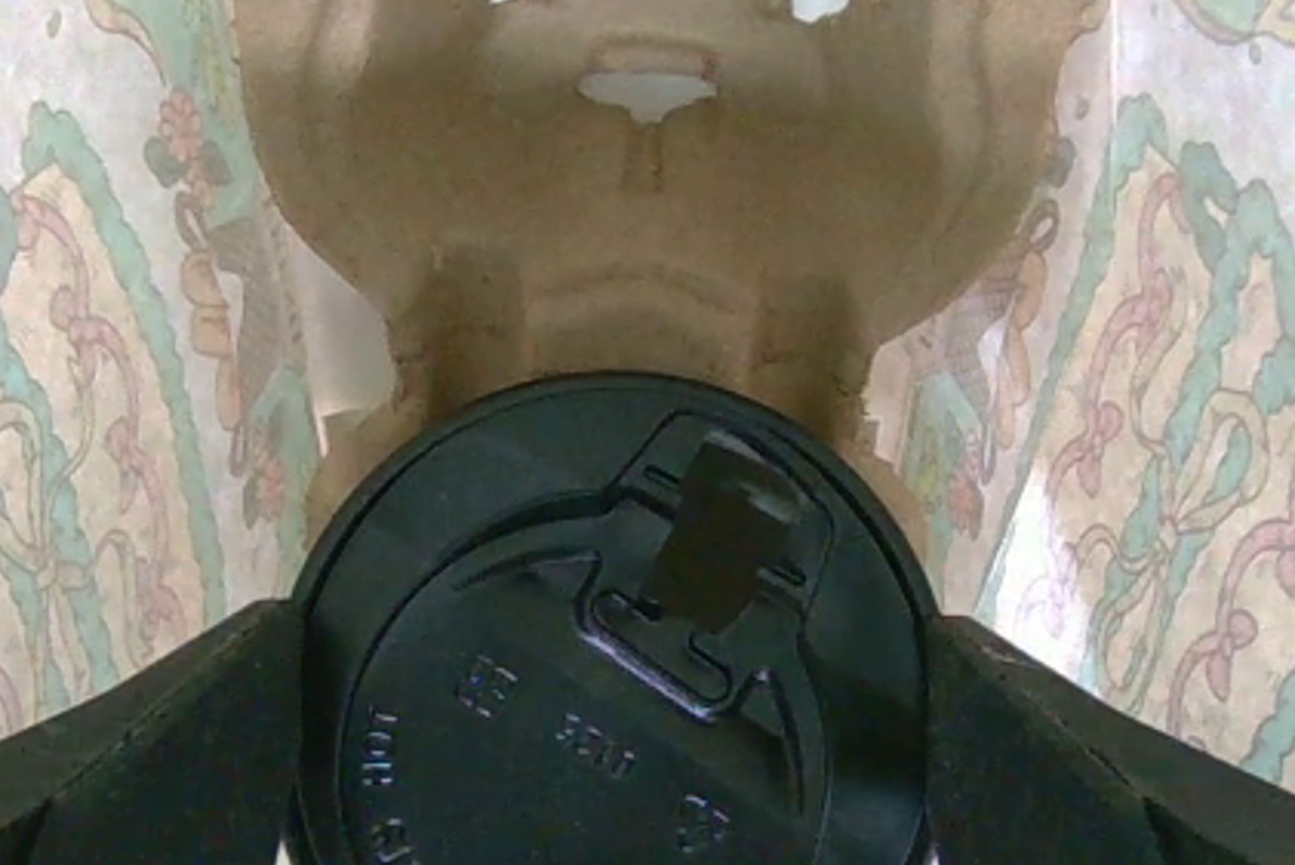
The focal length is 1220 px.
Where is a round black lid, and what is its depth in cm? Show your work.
Location: (607, 829)
Endpoints: (305, 721), (923, 737)
Apparent size = √((923 - 305)² + (737 - 721)²) = 618 px
Physical size ≈ 7.2 cm
Depth = focal length × physical size / apparent size = 1220 × 7.2 / 618 = 14.2 cm
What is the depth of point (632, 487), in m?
0.141
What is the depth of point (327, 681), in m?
0.140
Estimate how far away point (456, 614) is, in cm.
14.1
